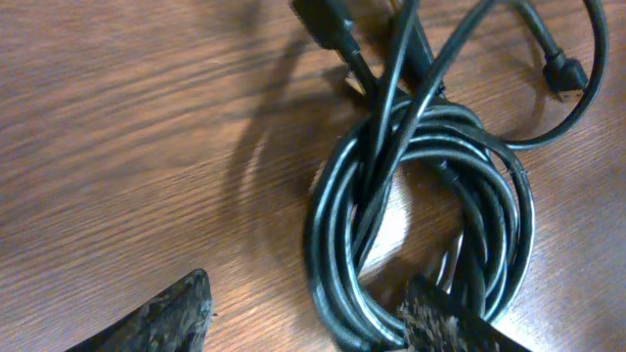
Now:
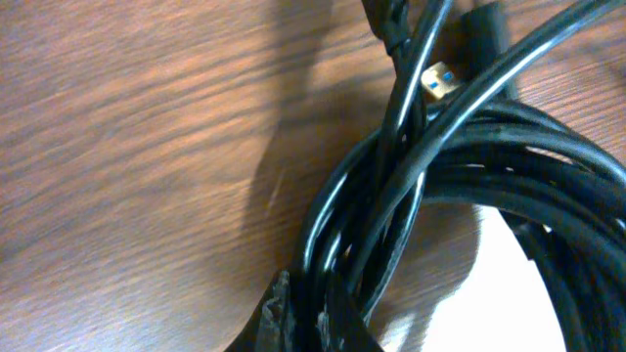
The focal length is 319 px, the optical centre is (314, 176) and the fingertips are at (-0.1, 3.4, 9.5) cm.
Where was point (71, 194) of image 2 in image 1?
[38, 181]
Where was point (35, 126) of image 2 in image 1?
[4, 124]
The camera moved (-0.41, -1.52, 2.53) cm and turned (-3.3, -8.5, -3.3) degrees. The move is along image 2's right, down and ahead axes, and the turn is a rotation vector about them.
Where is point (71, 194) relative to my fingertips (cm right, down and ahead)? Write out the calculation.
Match in image 1: (38, 181)
Lens distortion: small
Corrected for the turn = (38, 181) rotated by (3.3, 8.5, 3.3) degrees = (112, 150)
Disparity in y = 150 - 194 = -44 px
Pixels from centre = 150 - 176 = -26 px
Depth = (focal length · move down - pixels from centre · move ahead) / disparity = (319 · (-1.52) - (-26) · 2.53) / (-44) = (-484.88 - (-65.78)) / (-44) = -419.1 / (-44) = 9.5 cm
Right of the camera = (x - centre x) · depth / focal length = (71 - 314) · 9.5 / 319 = -7.2 cm
Down from the camera = (y - centre y) · depth / focal length = (194 - 176) · 9.5 / 319 = 0.5 cm
From the fingertips = (right, down, depth) - fingertips = (-7.2, 0.5, 9.5) - (-0.1, 3.4, 9.5) = (-7.1, -2.9, 0.0) cm
Between the fingers? no
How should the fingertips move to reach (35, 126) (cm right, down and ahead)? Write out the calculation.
Match in image 1: (4, 124)
Lens distortion: small
Corrected for the turn = (4, 124) rotated by (3.3, 8.5, 3.3) degrees = (86, 98)
Disparity in x = 86 - 35 = 51 px
Pixels from centre = 86 - 314 = -228 px
Depth = (focal length · move right - pixels from centre · move ahead) / disparity = (319 · (-0.41) - (-228) · 2.53) / 51 = (-130.79 - (-576.84)) / 51 = 446.05 / 51 = 8.7 cm
Right of the camera = (x - centre x) · depth / focal length = (35 - 314) · 8.7 / 319 = -7.6 cm
Down from the camera = (y - centre y) · depth / focal length = (126 - 176) · 8.7 / 319 = -1.4 cm
From the fingertips = (right, down, depth) - fingertips = (-7.6, -1.4, 8.7) - (-0.1, 3.4, 9.5) = (-7.5, -4.8, -0.8) cm
Between the fingers? no
